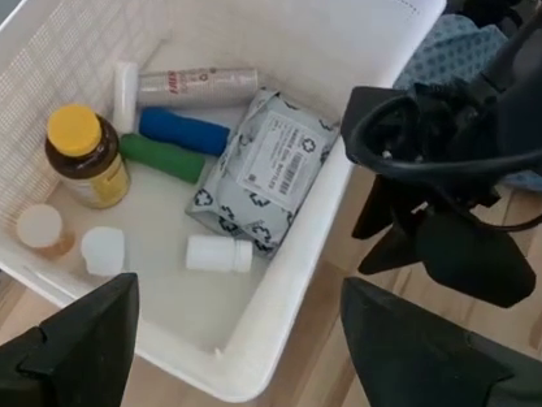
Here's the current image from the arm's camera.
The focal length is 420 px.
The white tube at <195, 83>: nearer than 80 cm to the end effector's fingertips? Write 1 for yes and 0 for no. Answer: 1
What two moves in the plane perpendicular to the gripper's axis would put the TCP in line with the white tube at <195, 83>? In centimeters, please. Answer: The in-plane displacement from the gripper axis to the white tube at <195, 83> amounts to 2.7 cm left and 4.2 cm up.
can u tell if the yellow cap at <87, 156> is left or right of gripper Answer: The lateral correction needed for the yellow cap at <87, 156> is to the left.
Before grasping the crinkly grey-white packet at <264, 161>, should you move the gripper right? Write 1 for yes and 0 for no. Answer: 1
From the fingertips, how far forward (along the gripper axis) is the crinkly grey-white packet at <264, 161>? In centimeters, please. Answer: In the gripper's forward direction, the gap from the tips to the crinkly grey-white packet at <264, 161> measures 37.9 cm.
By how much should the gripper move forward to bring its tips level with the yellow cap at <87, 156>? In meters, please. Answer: The approach depth from the fingertips to the yellow cap at <87, 156> is about 0.293 m.
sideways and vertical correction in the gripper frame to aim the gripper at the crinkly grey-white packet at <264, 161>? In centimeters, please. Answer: In the gripper's own frame, pointing the fingers straight at the crinkly grey-white packet at <264, 161> calls for a shift of 5.2 cm right and 4.1 cm down.
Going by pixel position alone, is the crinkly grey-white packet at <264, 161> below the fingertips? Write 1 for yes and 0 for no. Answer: 0.
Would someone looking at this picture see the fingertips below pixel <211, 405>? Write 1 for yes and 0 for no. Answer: 0.
